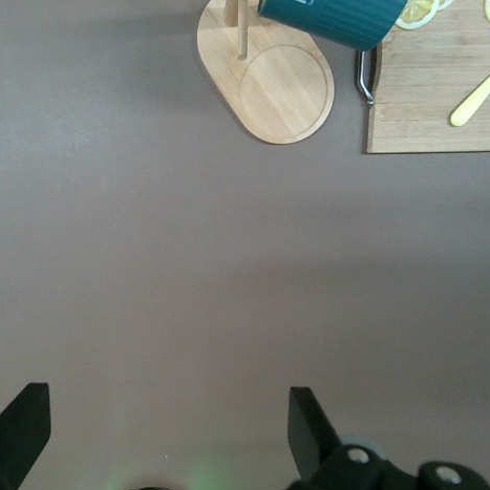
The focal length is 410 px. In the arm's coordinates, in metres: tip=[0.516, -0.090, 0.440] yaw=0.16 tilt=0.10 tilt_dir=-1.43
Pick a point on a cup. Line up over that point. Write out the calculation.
Cup: pixel (356, 23)
Spot straight below the gripper: (188, 243)
Error right in the image ≈ 0.137 m
Error up in the image ≈ 0.208 m
Image right, in the arm's axes = (cos(yaw), sin(yaw)) = (cos(0.16), sin(0.16)) = (0.987, 0.159)
Image up, in the arm's axes = (-sin(yaw), cos(yaw)) = (-0.159, 0.987)
Move = error right · image right + error up · image up = 0.137 · (0.987, 0.159) + 0.208 · (-0.159, 0.987) = (0.102, 0.227) m
Goal = tip + move = (0.516, -0.090) + (0.102, 0.227) = (0.618, 0.137) m
Length of the move = √(0.102² + 0.227²) = 0.249 m
Lined up already (within 0.02 m)? 0.249 ≥ 0.02, so no
